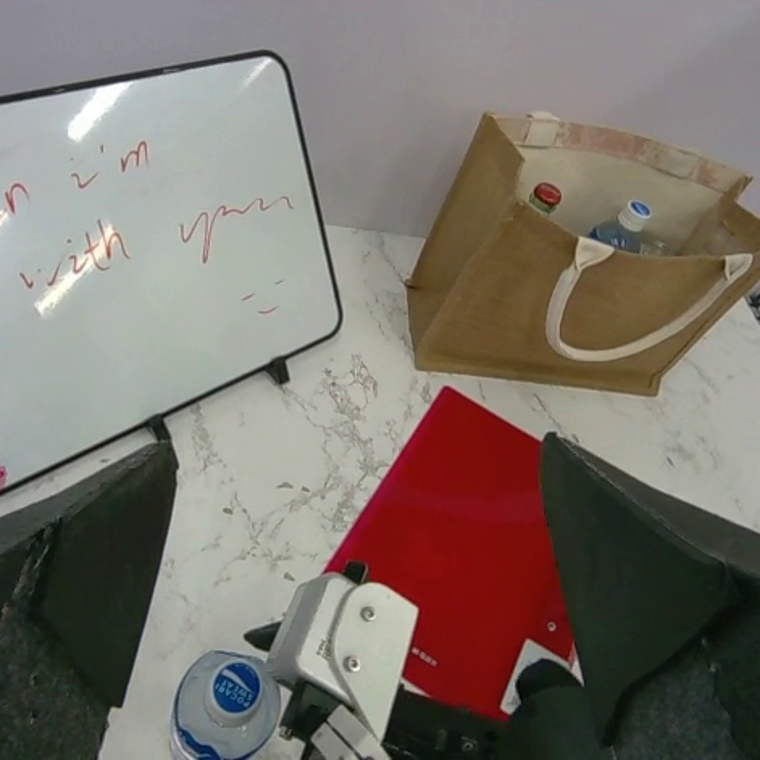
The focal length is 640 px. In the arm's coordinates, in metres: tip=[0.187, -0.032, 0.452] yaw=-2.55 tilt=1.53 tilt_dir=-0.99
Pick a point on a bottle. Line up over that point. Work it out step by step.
Bottle: pixel (226, 710)
Where the gripper would land: (219, 731)
Offset right in the picture ≈ -0.009 m
Offset up in the picture ≈ -0.018 m (measured in the arm's xy plane; from this camera angle, the point appears above the landing spot)
Picture right, in the arm's axes = (cos(yaw), sin(yaw)) = (cos(-2.55), sin(-2.55)) = (-0.830, -0.558)
Picture up, in the arm's axes = (-sin(yaw), cos(yaw)) = (0.558, -0.830)
Move = offset right * picture right + offset up * picture up = -0.009 * (-0.830, -0.558) + (-0.018) * (0.558, -0.830) = (-0.003, 0.020) m
New position = tip + move = (0.187, -0.032) + (-0.003, 0.020) = (0.184, -0.012) m
Distance to move = sqrt((-0.003)^2 + 0.020^2) = 0.02022 m
Lined up before moving (within 0.02 m)? 0.02022 >= 0.02, so no
